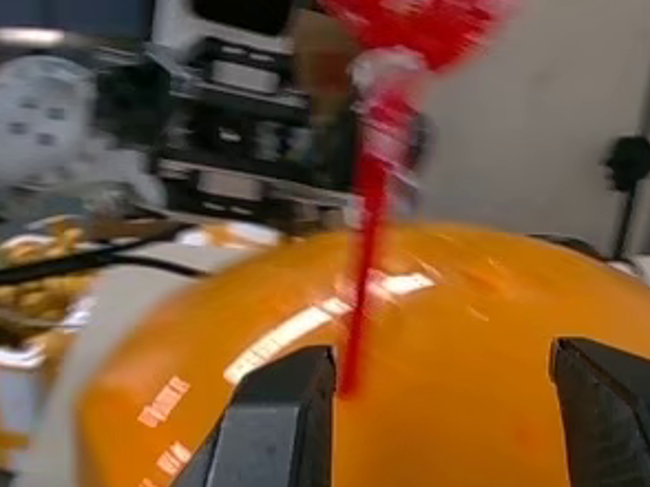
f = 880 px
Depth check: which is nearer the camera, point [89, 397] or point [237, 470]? It's point [237, 470].
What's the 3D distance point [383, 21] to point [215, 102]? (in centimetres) approx 17.6 cm
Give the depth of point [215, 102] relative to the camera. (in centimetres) I'd say 29.8 cm.
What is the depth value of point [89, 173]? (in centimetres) About 33.1 cm.
